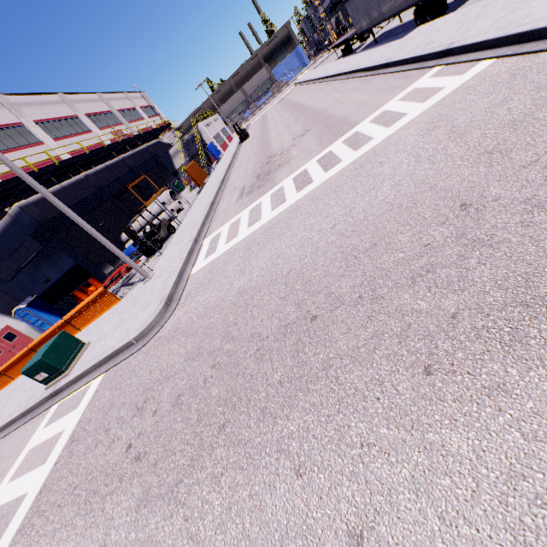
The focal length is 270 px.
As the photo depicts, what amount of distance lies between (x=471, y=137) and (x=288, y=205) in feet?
15.7

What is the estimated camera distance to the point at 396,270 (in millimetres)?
3977

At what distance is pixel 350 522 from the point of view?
91.7 inches

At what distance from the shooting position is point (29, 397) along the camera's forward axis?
1102 centimetres

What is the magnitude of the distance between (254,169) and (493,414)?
16.6 m

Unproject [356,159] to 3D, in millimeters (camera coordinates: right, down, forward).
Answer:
(2373, -3249, 7789)

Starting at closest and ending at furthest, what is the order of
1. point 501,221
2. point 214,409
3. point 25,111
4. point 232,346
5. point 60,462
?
1. point 501,221
2. point 214,409
3. point 232,346
4. point 60,462
5. point 25,111

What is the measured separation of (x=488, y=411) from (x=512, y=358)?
0.53m

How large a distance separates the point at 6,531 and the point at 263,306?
7073 mm

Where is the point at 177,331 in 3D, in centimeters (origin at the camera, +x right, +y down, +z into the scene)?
(-255, 153, 727)

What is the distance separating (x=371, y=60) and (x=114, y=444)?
2127cm

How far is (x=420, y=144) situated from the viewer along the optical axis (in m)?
6.08

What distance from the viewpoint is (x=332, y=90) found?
63.7 feet

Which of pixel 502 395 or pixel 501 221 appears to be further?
pixel 501 221

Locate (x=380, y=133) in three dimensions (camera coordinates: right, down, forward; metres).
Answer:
(3.14, -4.09, 8.01)

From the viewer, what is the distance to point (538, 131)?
413 centimetres

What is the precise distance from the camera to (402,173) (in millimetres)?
5723

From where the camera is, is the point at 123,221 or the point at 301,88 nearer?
the point at 123,221

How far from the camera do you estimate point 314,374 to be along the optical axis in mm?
3598

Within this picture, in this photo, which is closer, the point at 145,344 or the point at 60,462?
the point at 60,462

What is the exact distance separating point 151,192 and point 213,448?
35.1 metres

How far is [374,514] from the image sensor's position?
2.27m

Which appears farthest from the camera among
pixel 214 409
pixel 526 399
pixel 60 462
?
pixel 60 462
